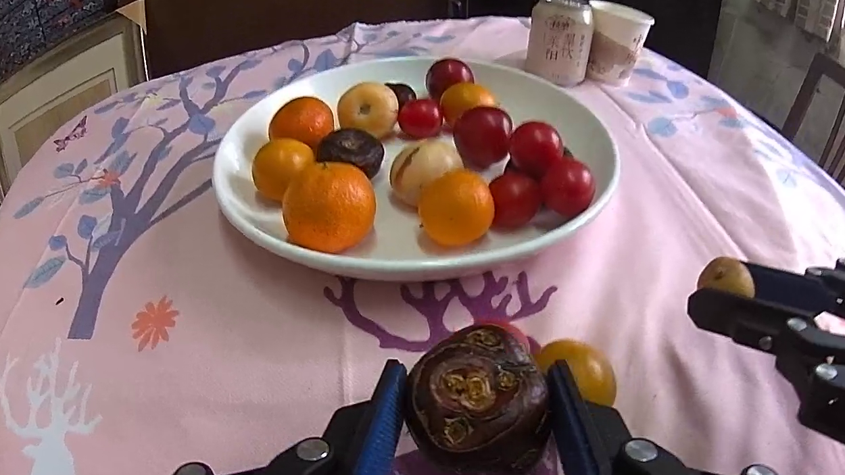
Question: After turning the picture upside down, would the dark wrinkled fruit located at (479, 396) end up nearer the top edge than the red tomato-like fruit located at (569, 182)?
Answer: yes

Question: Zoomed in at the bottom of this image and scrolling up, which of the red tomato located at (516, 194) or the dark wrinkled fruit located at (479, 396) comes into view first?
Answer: the dark wrinkled fruit

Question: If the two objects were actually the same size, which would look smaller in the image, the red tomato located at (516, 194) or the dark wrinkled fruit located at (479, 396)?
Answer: the red tomato

